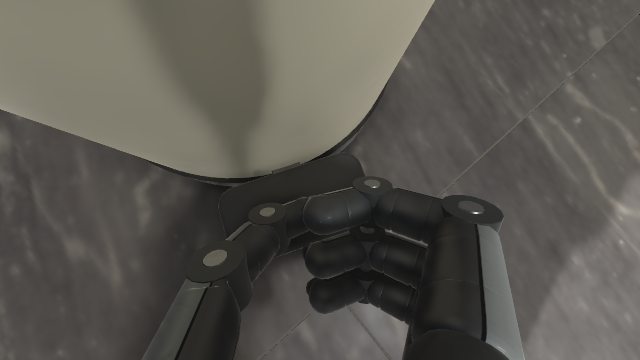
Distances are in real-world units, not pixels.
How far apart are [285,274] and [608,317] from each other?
0.860 feet

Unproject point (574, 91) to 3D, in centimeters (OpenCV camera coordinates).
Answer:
(23.9, -8.3, 21.3)

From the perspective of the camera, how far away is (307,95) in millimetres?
73

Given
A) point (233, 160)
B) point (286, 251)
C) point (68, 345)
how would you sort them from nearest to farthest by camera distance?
point (233, 160) → point (286, 251) → point (68, 345)

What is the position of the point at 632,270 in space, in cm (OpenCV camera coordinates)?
(26.1, 7.6, 19.0)

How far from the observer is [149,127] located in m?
0.067

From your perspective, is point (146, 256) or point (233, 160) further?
point (146, 256)

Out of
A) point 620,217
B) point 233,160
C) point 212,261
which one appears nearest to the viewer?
point 212,261

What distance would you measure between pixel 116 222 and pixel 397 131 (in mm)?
238

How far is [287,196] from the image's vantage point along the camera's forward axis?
14.1 cm

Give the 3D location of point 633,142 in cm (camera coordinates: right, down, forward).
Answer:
(28.8, -3.4, 20.8)

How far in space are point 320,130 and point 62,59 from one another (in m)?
0.086

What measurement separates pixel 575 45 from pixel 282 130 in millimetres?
315

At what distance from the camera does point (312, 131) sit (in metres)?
0.108

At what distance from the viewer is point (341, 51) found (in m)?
0.061

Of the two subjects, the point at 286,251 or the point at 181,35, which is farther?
the point at 286,251

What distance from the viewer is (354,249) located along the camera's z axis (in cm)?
9.5

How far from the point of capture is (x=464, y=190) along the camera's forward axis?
0.193 metres

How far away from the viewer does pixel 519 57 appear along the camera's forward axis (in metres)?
0.216

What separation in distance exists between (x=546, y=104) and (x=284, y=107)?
263mm

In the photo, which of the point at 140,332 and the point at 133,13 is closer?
the point at 133,13

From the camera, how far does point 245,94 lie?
0.060m

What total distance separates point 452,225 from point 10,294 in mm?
289
